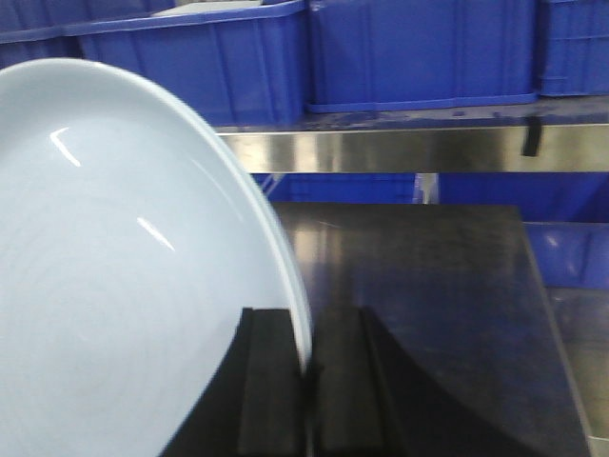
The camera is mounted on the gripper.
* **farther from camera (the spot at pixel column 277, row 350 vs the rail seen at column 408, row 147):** the rail seen at column 408, row 147
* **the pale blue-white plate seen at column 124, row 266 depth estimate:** 16.6 cm
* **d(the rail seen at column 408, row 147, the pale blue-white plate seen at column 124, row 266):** 49.3 cm
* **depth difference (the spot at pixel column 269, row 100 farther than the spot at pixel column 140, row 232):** 53.8 cm
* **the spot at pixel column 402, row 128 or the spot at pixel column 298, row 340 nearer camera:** the spot at pixel column 298, row 340
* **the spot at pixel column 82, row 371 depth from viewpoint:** 16.4 cm
